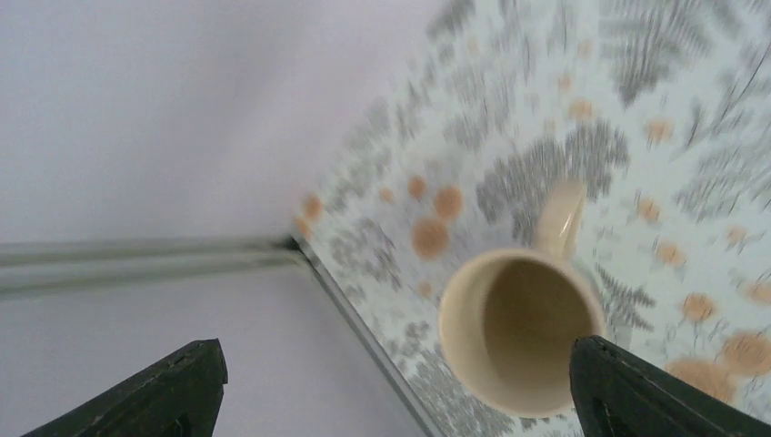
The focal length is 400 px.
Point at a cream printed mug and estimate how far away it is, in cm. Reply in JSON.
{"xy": [518, 331], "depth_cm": 30.2}
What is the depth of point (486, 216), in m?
0.368
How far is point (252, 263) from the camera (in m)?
0.470
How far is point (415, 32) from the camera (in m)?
0.397
